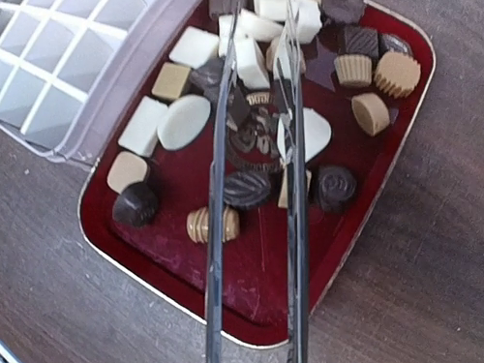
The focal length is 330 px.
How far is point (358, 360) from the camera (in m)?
0.197
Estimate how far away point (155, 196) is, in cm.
20.4
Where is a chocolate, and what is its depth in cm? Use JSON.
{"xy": [135, 208], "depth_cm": 18.6}
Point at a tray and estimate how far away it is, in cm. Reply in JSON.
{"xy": [159, 256], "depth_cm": 21.2}
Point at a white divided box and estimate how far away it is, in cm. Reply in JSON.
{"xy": [34, 60], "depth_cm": 18.8}
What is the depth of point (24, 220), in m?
0.230
